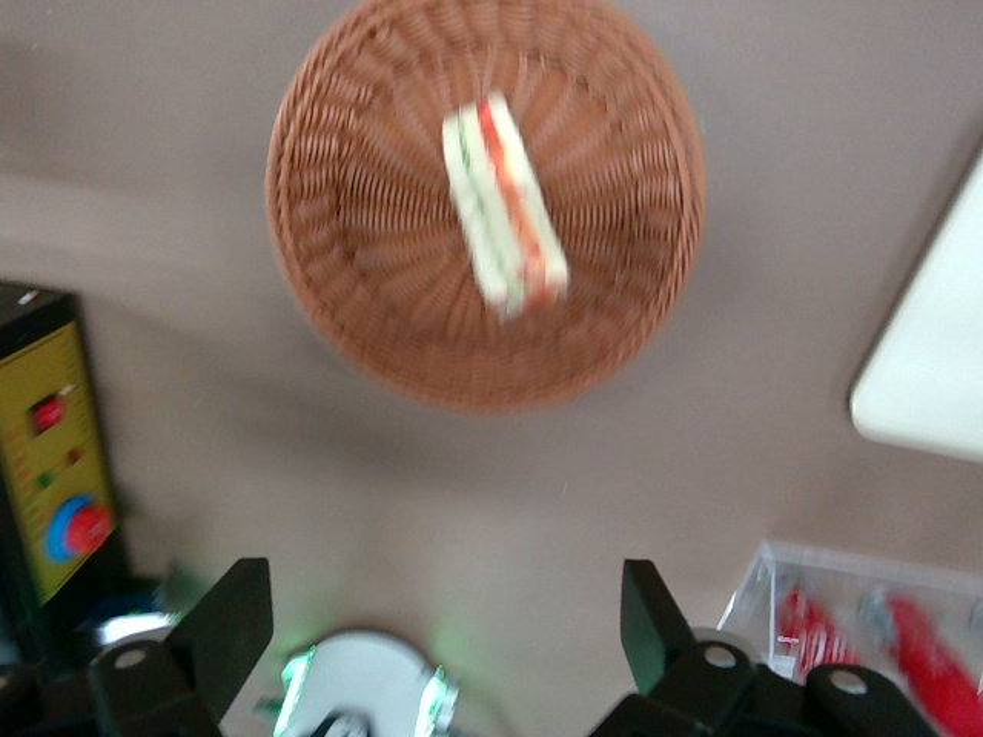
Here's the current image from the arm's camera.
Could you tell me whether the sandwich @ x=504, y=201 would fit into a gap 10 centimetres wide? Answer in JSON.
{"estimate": true}
